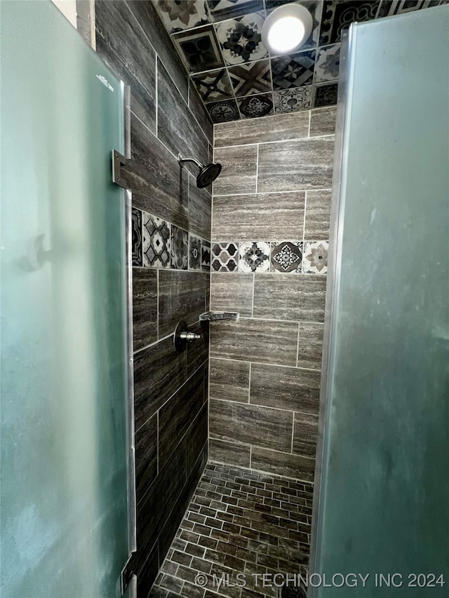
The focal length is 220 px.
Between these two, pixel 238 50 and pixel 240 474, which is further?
pixel 240 474

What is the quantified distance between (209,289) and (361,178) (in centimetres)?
103

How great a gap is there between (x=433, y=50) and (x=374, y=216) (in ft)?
0.98

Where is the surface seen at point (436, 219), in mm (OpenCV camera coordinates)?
(392, -148, 403)

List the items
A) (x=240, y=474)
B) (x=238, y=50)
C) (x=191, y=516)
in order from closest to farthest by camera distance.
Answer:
1. (x=238, y=50)
2. (x=191, y=516)
3. (x=240, y=474)

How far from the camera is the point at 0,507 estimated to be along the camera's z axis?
12.3 inches

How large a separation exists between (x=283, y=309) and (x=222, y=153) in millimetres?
983

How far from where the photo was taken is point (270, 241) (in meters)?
1.25

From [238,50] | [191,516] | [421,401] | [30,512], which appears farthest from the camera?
[191,516]

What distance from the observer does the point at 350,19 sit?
743 millimetres

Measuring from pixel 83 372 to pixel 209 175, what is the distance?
941mm

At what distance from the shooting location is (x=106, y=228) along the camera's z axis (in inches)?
19.8

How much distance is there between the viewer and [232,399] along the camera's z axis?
137 centimetres

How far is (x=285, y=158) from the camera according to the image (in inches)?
46.6

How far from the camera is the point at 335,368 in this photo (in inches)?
17.7

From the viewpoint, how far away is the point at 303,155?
1164 mm

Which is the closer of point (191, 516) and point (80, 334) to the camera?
point (80, 334)

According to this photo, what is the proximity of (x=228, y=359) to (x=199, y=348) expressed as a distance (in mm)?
240

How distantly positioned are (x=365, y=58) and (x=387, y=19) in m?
0.07

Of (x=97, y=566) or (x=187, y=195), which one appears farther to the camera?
(x=187, y=195)

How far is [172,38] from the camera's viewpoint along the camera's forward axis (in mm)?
808

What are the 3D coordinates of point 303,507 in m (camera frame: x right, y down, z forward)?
(0.41, 1.09, 1.14)

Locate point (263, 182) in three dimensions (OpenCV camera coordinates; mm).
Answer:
(220, -657, 1227)
